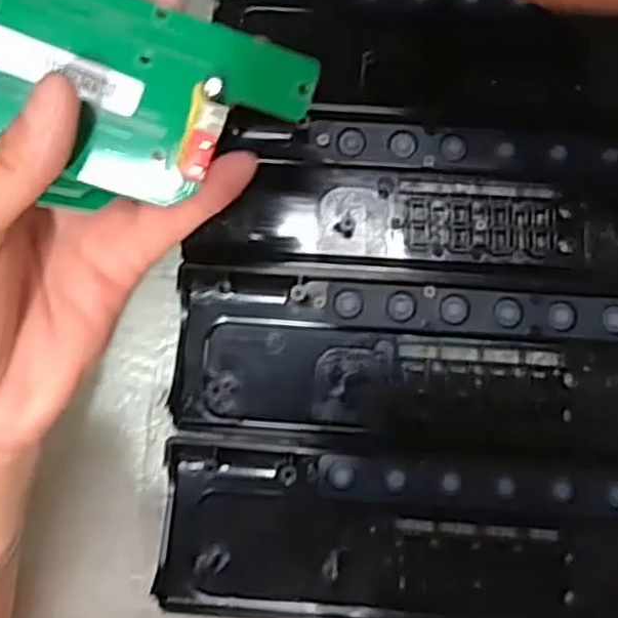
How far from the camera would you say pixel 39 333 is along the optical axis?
221mm

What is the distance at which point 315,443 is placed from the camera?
314 millimetres

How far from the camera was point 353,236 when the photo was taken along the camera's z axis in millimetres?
315

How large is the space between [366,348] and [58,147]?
0.17 meters

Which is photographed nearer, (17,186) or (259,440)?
(17,186)

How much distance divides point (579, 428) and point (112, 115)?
0.22 meters

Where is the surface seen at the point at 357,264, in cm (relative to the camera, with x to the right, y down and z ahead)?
(2.0, -1.9, 31.4)

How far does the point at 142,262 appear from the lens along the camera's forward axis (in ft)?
0.75

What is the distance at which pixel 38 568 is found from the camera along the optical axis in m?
0.32

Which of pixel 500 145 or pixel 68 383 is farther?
pixel 500 145

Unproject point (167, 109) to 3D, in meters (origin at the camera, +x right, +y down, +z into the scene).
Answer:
(-0.040, -0.056, 0.204)

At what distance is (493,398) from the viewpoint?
31.2 centimetres

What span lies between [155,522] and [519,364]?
0.16 metres

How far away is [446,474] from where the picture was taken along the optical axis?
1.022 ft

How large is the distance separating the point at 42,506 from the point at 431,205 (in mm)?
203

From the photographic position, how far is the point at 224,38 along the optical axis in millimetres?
206

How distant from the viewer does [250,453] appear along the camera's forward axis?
31.5 cm

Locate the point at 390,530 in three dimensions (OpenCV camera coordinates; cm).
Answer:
(3.3, 8.7, 31.4)

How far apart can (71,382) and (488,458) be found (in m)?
0.17

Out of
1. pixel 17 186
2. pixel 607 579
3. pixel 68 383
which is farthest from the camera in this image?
pixel 607 579

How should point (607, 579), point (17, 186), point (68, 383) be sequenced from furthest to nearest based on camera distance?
point (607, 579) > point (68, 383) > point (17, 186)

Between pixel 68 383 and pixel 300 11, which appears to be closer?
pixel 68 383

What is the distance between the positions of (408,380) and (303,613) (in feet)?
0.33
